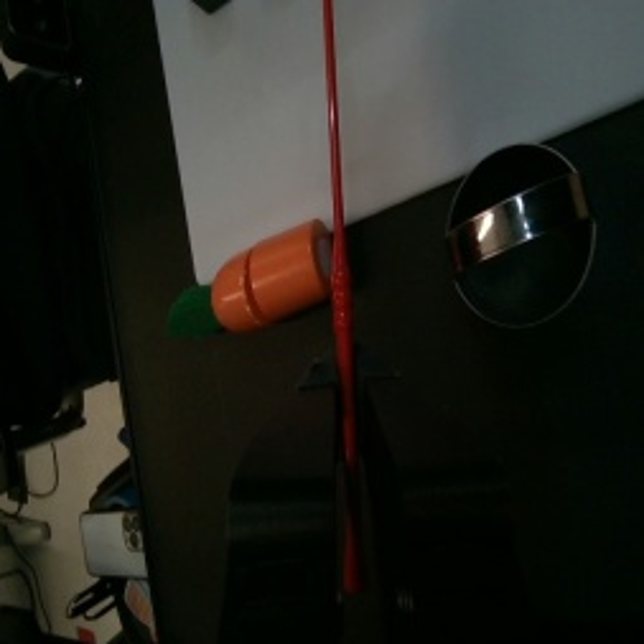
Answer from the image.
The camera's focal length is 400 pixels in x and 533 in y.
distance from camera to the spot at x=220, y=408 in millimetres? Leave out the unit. 288
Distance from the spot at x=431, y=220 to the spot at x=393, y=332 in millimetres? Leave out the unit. 49
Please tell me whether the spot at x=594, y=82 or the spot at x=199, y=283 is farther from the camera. spot at x=199, y=283
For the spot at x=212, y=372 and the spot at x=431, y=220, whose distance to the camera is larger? spot at x=212, y=372
